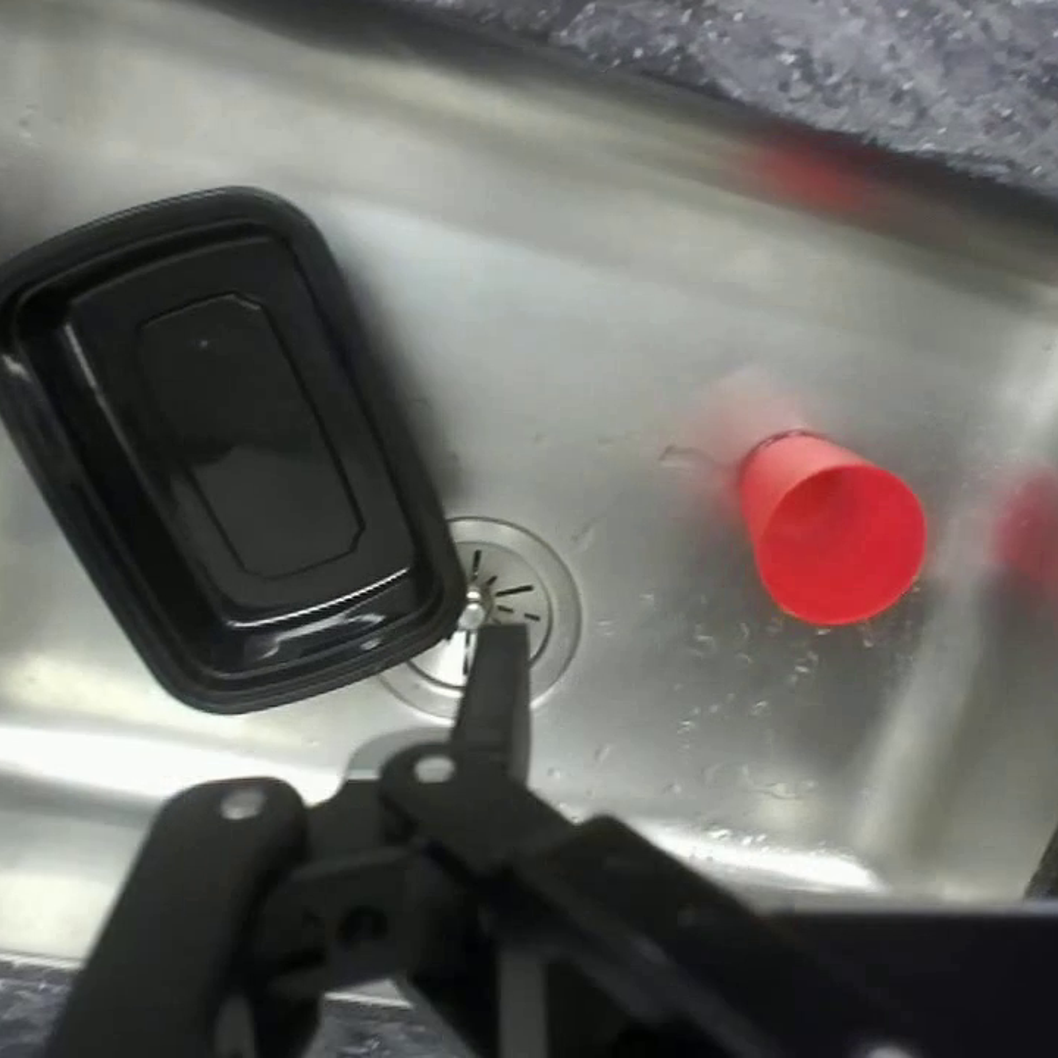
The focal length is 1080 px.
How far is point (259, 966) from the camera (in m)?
0.094
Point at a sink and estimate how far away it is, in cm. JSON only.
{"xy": [601, 293], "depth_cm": 50.3}
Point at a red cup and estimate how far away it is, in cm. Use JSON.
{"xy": [836, 528], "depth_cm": 47.5}
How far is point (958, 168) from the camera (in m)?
0.363
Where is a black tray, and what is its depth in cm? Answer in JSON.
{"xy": [219, 440], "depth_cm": 50.3}
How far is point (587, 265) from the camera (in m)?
0.497
